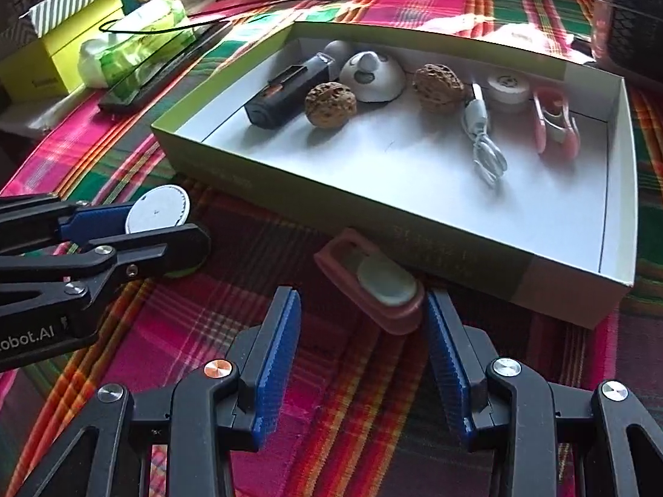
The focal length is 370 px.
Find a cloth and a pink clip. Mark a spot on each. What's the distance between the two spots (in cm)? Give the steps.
Cloth: at (331, 492), depth ~ 9.7 cm
Pink clip: at (348, 260), depth ~ 13.8 cm
Difference across the image ~ 7.5 cm
Depth difference = 13.8 - 9.7 = 4.1 cm
Total distance = sqrt(difference across the image**2 + depth difference**2) = sqrt(7.5**2 + 4.1**2) = 8.5 cm
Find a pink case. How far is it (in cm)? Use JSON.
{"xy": [398, 320], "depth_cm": 12.2}
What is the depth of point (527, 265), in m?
0.111
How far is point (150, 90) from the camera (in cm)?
28.7
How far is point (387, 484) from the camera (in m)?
0.097
